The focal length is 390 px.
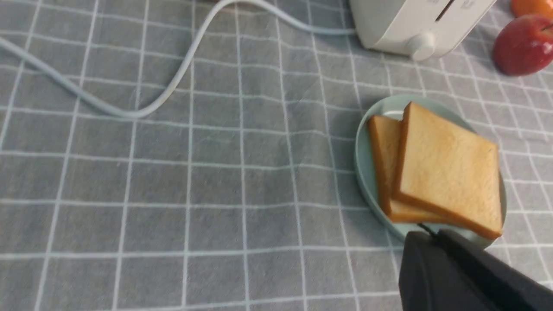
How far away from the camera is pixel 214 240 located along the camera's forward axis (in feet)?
1.036

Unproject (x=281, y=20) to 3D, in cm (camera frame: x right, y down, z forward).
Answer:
(0.2, -16.5, 46.1)

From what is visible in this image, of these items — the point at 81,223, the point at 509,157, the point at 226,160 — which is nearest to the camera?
the point at 81,223

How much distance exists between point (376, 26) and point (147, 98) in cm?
27.2

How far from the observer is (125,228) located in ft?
0.968

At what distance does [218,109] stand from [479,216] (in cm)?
27.1

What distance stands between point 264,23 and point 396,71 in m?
0.182

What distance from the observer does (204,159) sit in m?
0.345

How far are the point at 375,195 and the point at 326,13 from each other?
0.244 meters

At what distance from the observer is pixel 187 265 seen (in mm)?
300

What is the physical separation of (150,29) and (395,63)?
30.6 centimetres

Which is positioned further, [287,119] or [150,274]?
[287,119]

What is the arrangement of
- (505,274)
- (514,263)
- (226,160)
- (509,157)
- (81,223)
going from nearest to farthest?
(505,274) → (81,223) → (226,160) → (514,263) → (509,157)

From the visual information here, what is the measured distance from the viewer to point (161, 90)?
1.181 ft

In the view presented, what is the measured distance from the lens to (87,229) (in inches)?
11.21

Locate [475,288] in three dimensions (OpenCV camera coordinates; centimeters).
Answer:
(4.4, 2.9, 8.8)

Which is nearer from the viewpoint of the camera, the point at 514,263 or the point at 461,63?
the point at 514,263

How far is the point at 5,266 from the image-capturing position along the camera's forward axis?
0.256 metres

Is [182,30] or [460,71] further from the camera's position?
[460,71]

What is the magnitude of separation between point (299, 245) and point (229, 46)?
0.722 ft

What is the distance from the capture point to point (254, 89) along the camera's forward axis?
1.315ft

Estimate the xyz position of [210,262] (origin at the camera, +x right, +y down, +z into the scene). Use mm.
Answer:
(-55, 80, 307)

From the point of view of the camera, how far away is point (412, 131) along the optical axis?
1.314 feet
